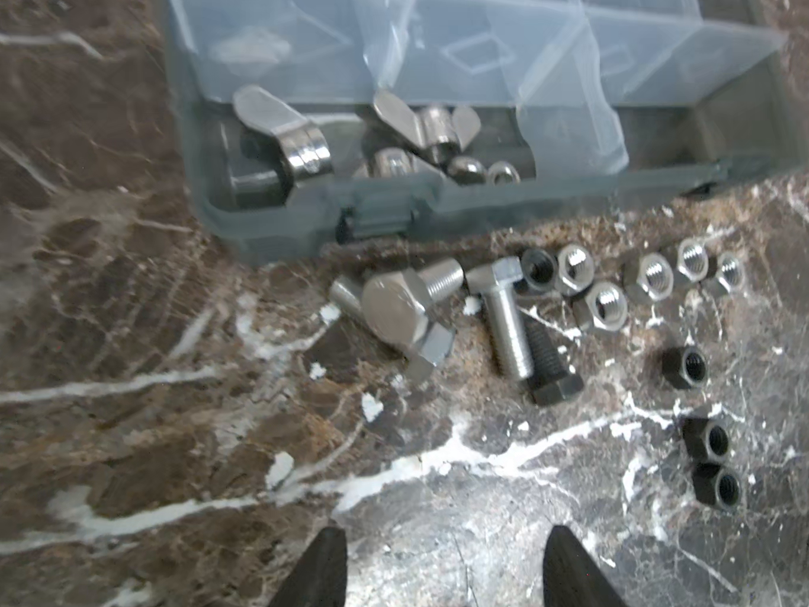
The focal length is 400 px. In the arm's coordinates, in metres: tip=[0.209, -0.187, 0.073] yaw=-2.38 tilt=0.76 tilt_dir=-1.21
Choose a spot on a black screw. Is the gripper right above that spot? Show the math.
Black screw: at (557, 385)
Spot straight below the gripper: (379, 500)
Error right in the picture ≈ 0.070 m
Error up in the picture ≈ 0.042 m
Picture right, in the arm's axes = (cos(yaw), sin(yaw)) = (cos(-2.38), sin(-2.38)) = (-0.724, -0.690)
Picture up, in the arm's axes = (-sin(yaw), cos(yaw)) = (0.690, -0.724)
Move = error right × picture right + error up × picture up = 0.070 × (-0.724, -0.690) + 0.042 × (0.690, -0.724) = (-0.022, -0.079) m
New position = tip + move = (0.209, -0.187) + (-0.022, -0.079) = (0.187, -0.266) m
Length of the move = √((-0.022)² + (-0.079)²) = 0.082 m
Lined up (within 0.02 m)? 0.082 ≥ 0.02, so no
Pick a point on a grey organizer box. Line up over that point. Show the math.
Grey organizer box: at (706, 147)
Spot straight below the gripper: (379, 500)
Error right in the picture ≈ 0.208 m
Error up in the picture ≈ 0.190 m
Picture right, in the arm's axes = (cos(yaw), sin(yaw)) = (cos(-2.38), sin(-2.38)) = (-0.724, -0.690)
Picture up, in the arm's axes = (-sin(yaw), cos(yaw)) = (0.690, -0.724)
Move = error right × picture right + error up × picture up = 0.208 × (-0.724, -0.690) + 0.190 × (0.690, -0.724) = (-0.019, -0.281) m
New position = tip + move = (0.209, -0.187) + (-0.019, -0.281) = (0.190, -0.468) m
Length of the move = √((-0.019)² + (-0.281)²) = 0.282 m
Lined up before moving (within 0.02 m)? 0.282 ≥ 0.02, so no
